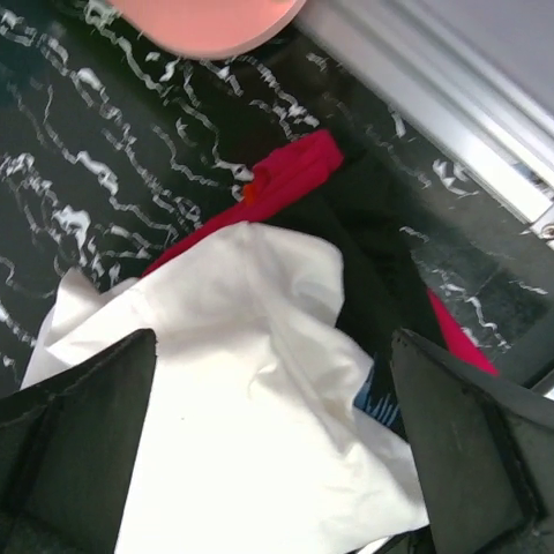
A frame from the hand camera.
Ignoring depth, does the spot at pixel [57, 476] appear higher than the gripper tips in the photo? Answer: No.
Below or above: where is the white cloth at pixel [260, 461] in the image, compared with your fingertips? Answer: In the image, the white cloth at pixel [260, 461] is below the fingertips.
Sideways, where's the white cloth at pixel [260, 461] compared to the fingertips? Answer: 0.7 cm to the left or so.
